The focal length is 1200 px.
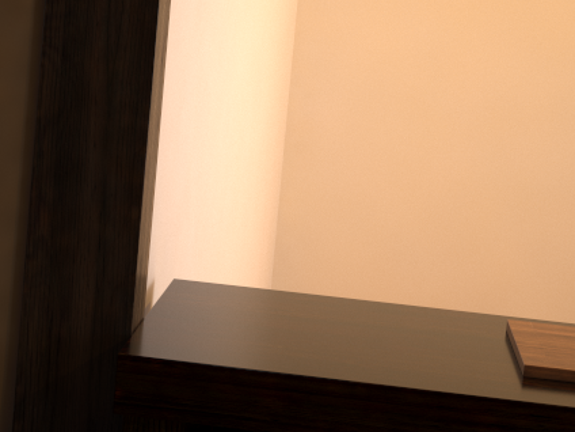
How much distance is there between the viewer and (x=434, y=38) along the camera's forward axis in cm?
532

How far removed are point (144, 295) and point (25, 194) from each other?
0.26 metres

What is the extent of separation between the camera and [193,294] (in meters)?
2.24

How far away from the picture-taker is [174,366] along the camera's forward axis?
186cm

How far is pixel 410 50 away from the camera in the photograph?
534cm

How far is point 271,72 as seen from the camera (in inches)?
174

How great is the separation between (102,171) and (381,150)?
3599 millimetres

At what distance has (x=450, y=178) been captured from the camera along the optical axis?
214 inches

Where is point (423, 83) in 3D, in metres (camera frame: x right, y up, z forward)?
(0.61, 0.59, 5.37)

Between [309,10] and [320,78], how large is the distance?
0.31 metres

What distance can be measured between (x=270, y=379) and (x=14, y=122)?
577mm

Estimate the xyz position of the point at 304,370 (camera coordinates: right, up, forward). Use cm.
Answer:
(3, -23, 187)

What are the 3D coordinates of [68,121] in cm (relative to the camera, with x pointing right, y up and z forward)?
(-35, 15, 191)

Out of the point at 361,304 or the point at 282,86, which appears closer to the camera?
the point at 361,304

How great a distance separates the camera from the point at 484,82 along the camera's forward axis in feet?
17.5

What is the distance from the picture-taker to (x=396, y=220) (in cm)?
549

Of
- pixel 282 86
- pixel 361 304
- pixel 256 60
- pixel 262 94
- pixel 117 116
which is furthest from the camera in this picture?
pixel 282 86

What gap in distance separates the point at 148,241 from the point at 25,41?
0.39m

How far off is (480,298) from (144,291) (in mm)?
3666

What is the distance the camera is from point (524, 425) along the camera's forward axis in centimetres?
183

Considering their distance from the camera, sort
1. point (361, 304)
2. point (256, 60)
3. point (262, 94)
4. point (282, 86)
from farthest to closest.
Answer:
point (282, 86), point (262, 94), point (256, 60), point (361, 304)

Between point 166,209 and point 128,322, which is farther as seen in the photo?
point 166,209

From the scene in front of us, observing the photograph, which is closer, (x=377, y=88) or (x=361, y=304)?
(x=361, y=304)
